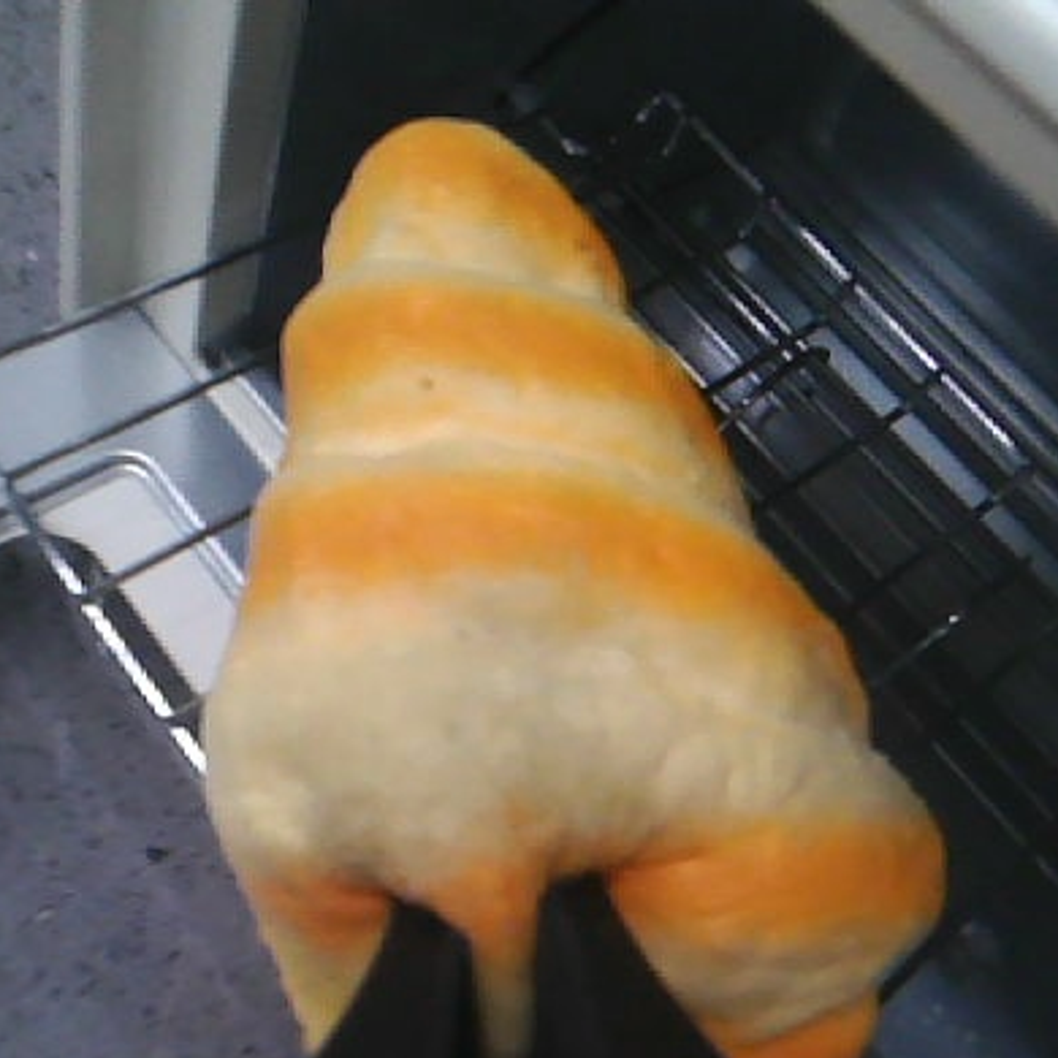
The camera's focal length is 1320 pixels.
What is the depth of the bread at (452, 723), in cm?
11.6
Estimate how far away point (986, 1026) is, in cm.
25.1
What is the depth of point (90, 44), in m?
0.212
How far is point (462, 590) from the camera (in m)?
0.108
